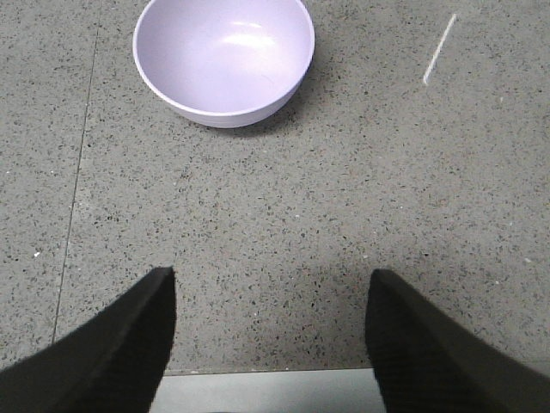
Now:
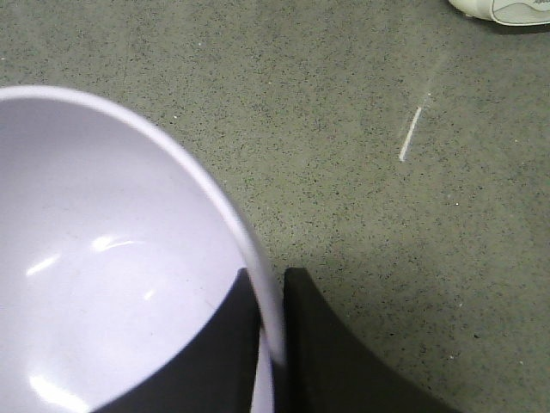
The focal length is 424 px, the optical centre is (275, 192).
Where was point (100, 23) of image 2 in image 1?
out of view
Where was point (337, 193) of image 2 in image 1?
[366, 92]
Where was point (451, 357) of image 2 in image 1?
[496, 282]
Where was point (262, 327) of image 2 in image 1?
on the gripper
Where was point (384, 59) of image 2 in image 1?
out of view
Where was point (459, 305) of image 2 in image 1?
[508, 223]
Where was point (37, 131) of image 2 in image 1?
out of view
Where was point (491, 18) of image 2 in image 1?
out of view
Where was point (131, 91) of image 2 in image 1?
out of view
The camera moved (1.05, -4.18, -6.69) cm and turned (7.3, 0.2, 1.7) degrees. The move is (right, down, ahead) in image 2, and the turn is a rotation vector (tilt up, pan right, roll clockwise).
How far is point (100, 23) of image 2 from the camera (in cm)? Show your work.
Same point in image 1: out of view, so can't triangulate
Depth by eye ≈ 56.4 cm
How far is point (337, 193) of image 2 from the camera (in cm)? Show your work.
Same point in image 1: (366, 92)
Lens distortion: small
With the camera's turn undone = (366, 92) rotated by (-7.3, -0.2, -1.7) degrees = (360, 145)
Shift in y = 145 - 193 = -48 px
Pixels from centre = 145 - 192 = -47 px
Depth = (focal length * move down - pixels from centre * move ahead) / shift = (424 * (-4.18) - (-47) * (-6.69)) / (-48) = (-1772.32 - 314.43) / (-48) = -2086.75 / (-48) = 43.5 cm
